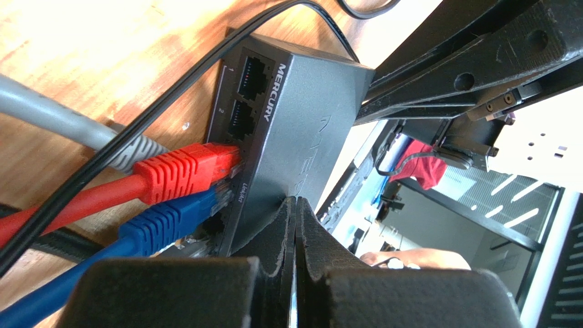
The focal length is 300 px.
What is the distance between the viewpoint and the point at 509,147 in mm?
376

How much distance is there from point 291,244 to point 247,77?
0.056 metres

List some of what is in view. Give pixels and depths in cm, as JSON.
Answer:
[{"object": "switch", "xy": [308, 123], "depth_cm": 12.4}, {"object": "red plug", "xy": [185, 171], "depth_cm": 8.8}, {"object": "blue plug", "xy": [171, 218], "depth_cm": 9.0}]

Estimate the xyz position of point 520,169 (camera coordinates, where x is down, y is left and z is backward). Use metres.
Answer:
(0.003, -0.285, -0.370)

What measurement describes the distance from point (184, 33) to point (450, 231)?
16.021 feet

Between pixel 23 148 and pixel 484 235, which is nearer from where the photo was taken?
pixel 23 148

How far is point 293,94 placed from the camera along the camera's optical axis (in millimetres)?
103

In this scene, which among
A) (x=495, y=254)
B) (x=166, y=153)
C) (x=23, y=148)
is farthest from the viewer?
(x=495, y=254)

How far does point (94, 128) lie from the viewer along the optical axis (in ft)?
0.229

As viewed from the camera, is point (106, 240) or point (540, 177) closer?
point (106, 240)

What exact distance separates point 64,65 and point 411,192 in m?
5.365

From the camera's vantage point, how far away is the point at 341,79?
131 millimetres

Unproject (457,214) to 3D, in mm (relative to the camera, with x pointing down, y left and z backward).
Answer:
(710, -2402, -4359)

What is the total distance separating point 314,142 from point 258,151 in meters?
0.043

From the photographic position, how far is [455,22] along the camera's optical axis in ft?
0.438

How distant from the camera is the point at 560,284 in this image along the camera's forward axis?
314.9 cm

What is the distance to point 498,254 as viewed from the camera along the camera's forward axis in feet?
12.445

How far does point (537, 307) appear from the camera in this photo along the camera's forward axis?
316.6 cm
